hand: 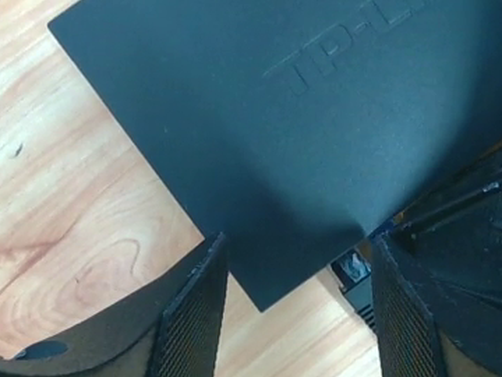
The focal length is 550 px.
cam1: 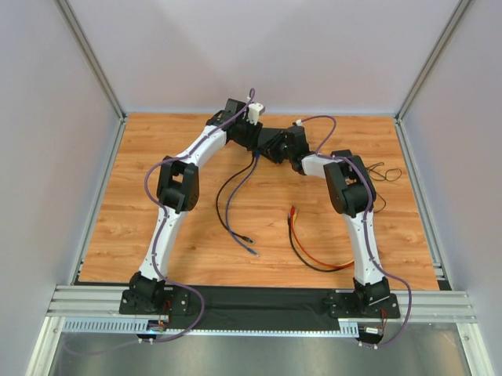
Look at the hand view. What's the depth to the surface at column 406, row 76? 148 mm
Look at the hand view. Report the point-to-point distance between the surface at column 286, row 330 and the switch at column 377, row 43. 98 mm
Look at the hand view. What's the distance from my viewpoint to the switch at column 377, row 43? 147 mm
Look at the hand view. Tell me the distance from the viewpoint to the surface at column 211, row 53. 149 mm
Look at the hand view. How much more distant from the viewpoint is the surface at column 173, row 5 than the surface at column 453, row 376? 80 mm
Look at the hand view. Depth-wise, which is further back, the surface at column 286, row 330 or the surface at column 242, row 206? the surface at column 286, row 330
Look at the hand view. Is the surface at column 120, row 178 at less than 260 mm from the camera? yes
